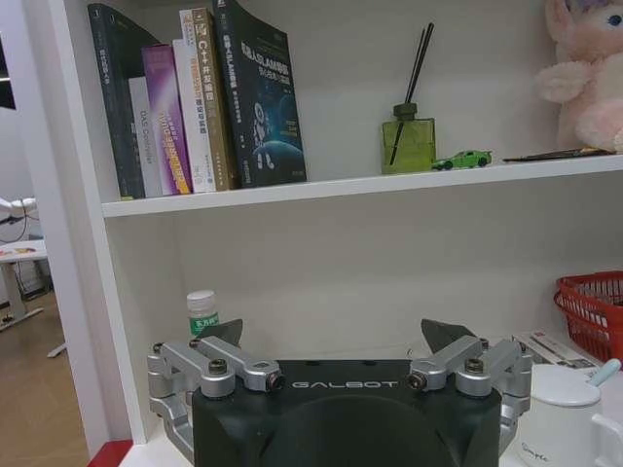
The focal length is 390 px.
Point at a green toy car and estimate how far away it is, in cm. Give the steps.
Position in the image: (462, 159)
Opposite edges: (434, 163), (491, 157)
Size in pixels = √((491 − 434)² + (163 − 157)²) = 57 px
Actual size ≈ 7.1 cm
Depth = focal length × actual size ÷ size in pixels = 390 × 7.1 ÷ 57 = 48.6 cm
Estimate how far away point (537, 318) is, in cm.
75.2
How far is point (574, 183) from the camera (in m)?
0.698
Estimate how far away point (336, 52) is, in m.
0.670
